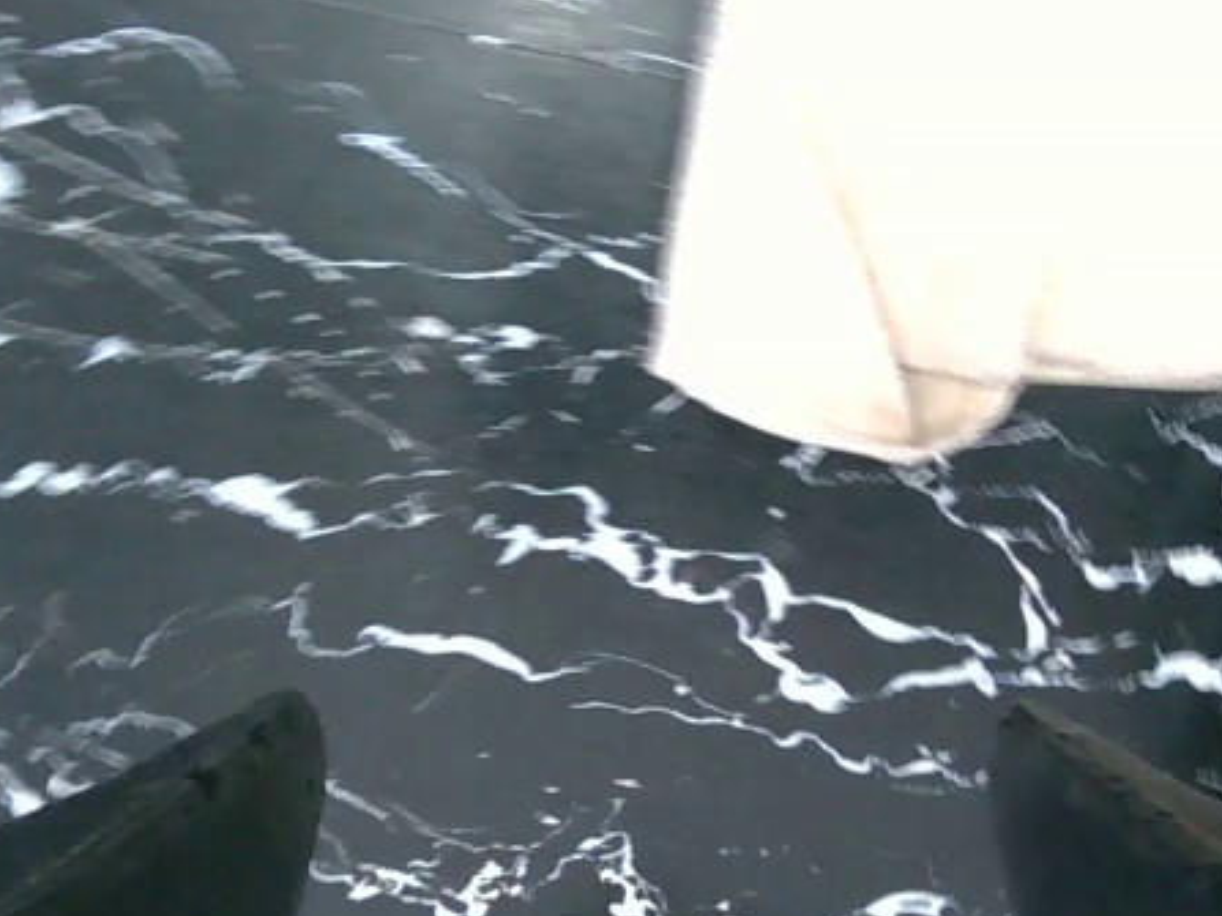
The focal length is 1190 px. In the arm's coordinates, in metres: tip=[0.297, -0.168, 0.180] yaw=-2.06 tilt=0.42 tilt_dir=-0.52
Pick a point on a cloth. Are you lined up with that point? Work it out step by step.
Cloth: at (1051, 124)
Spot straight below the gripper: (651, 361)
Gap right in the picture ≈ 0.090 m
Gap up in the picture ≈ 0.055 m
Picture right, in the arm's axes = (cos(yaw), sin(yaw)) = (cos(-2.06), sin(-2.06)) = (-0.470, -0.883)
Picture up, in the arm's axes = (-sin(yaw), cos(yaw)) = (0.883, -0.470)
Move = gap right × picture right + gap up × picture up = 0.090 × (-0.470, -0.883) + 0.055 × (0.883, -0.470) = (0.006, -0.105) m
Goal = tip + move = (0.297, -0.168) + (0.006, -0.105) = (0.303, -0.273) m
Distance to move = √(0.006² + (-0.105)²) = 0.105 m
Lined up (within 0.02 m)? 0.105 ≥ 0.02, so no
